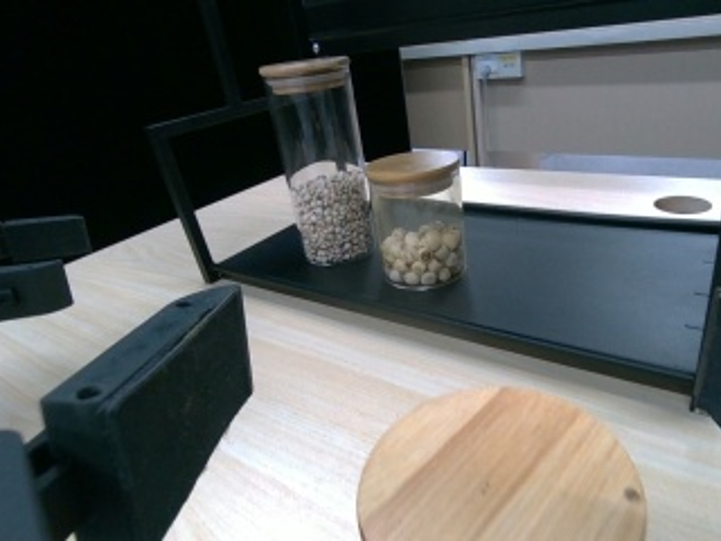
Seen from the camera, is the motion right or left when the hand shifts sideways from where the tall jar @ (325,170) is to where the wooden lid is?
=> Right
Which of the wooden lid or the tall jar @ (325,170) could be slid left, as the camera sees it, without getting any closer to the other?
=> The tall jar
